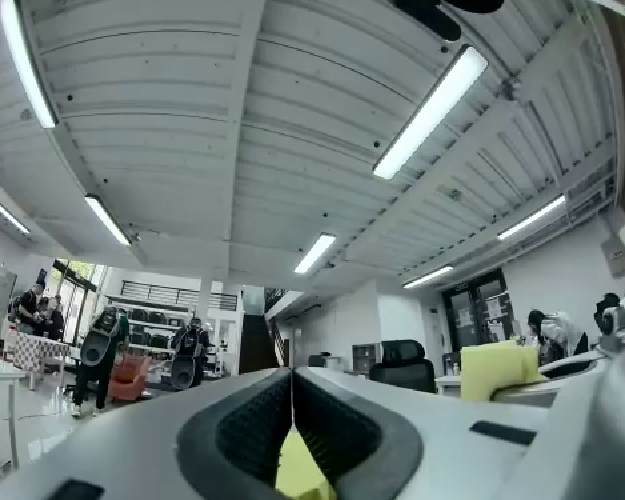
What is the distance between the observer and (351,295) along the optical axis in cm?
515.3

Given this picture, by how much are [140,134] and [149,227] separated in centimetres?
173.8

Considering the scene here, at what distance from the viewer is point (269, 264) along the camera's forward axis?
4.00 meters

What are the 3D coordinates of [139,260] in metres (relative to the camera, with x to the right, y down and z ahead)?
(-3.447, 0.141, 3.160)

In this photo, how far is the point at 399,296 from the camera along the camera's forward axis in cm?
456.8

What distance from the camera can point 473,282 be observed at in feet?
15.03

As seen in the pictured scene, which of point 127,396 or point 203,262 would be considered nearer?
point 127,396

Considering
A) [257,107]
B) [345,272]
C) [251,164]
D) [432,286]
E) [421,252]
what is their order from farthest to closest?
[432,286] → [345,272] → [421,252] → [251,164] → [257,107]

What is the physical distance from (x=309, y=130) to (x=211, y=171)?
111.0 cm

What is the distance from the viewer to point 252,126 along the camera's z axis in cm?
158.1

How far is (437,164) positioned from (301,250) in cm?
239.6

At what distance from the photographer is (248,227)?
287.5 cm

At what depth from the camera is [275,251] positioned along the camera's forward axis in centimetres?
350.2

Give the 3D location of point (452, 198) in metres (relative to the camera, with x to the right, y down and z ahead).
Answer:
(1.862, -0.715, 2.426)

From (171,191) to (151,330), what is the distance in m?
2.61

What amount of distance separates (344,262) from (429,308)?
3136 millimetres

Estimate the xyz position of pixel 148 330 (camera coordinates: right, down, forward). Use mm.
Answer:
(-2980, 1424, 2770)

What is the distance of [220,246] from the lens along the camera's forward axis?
3037 mm

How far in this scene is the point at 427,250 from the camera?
143.99 inches

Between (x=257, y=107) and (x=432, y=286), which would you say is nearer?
(x=257, y=107)

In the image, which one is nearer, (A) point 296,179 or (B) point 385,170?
(B) point 385,170

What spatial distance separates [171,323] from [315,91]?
392.5cm

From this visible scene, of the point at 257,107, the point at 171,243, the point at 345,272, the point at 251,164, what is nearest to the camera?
the point at 257,107
